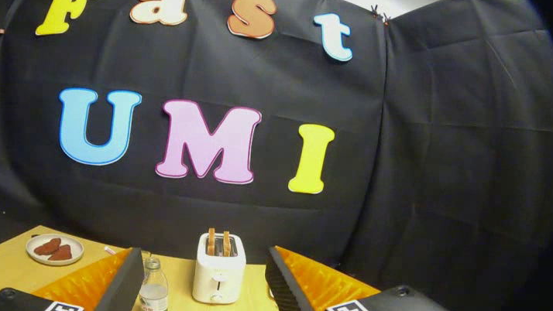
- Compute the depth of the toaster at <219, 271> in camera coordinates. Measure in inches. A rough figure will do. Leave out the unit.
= 20
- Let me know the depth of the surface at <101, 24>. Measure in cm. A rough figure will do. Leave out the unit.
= 68
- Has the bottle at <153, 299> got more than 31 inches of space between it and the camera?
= nope
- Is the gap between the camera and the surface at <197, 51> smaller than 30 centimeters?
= nope
